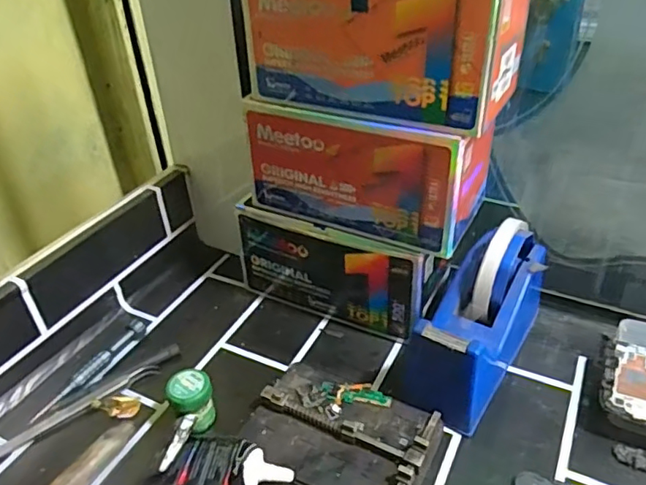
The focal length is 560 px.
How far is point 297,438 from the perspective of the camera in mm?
396

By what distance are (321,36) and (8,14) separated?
2.036ft

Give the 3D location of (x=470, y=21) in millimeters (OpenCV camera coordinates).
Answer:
(85, -128, 321)

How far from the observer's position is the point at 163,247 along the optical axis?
0.559 m

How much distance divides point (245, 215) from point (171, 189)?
111mm

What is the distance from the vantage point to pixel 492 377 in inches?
16.32

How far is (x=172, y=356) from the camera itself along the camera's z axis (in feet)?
1.538

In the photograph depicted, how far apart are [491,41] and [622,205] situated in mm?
477

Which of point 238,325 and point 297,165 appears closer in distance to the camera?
point 297,165

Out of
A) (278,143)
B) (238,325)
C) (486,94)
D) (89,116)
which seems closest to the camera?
(486,94)

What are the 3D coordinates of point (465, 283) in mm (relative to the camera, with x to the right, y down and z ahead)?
(114, 32, 442)

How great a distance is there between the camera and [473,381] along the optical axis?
0.376 metres

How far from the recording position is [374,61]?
1.167 ft

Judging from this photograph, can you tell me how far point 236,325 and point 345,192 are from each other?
0.559ft

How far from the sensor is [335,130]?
400 mm

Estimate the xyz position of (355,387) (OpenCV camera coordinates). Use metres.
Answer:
(0.025, 0.111, 0.426)

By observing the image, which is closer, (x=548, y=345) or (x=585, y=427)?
(x=585, y=427)

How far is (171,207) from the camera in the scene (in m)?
0.556

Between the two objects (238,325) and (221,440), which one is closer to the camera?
(221,440)

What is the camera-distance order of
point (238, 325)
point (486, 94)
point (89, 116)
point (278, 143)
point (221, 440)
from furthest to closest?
point (89, 116) → point (238, 325) → point (278, 143) → point (221, 440) → point (486, 94)

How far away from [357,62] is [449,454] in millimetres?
274

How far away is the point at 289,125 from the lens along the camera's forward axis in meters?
0.418

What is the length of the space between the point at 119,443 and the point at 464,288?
0.929ft
